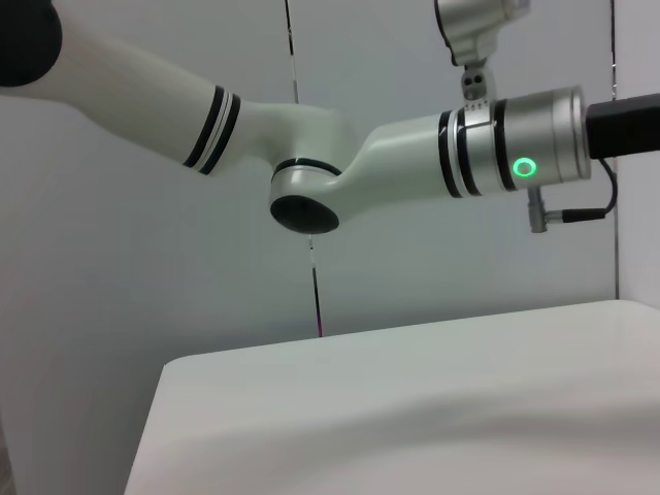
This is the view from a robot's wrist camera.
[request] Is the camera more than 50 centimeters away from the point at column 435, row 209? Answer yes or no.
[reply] Yes
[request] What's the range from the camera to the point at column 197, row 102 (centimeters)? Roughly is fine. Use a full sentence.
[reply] Seen from the camera, the point at column 197, row 102 lies at a depth of 44 centimeters.
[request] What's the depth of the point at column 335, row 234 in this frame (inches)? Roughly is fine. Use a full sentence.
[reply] The camera is separated from the point at column 335, row 234 by 30 inches.
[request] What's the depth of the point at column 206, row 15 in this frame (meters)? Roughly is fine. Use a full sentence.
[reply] In this image, the depth of the point at column 206, row 15 is roughly 0.68 meters.
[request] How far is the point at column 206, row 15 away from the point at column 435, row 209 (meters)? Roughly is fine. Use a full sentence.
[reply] The vector from the point at column 206, row 15 to the point at column 435, row 209 has a length of 0.34 meters.
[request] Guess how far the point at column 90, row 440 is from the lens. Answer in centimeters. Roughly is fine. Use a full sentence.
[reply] Relative to the camera, the point at column 90, row 440 sits at a depth of 76 centimeters.
